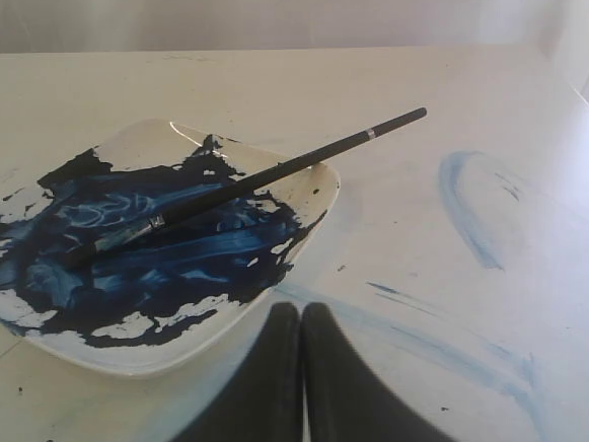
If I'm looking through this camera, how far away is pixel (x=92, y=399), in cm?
I'd say 27.7 centimetres.
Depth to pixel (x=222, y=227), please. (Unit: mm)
I'd say 386 millimetres.
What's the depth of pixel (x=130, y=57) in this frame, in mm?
I'd estimate 693 millimetres.
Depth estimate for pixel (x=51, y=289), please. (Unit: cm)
About 33.6 centimetres.
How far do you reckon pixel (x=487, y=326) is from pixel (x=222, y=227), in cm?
The distance is about 19.8 centimetres.
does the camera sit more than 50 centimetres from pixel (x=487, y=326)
no
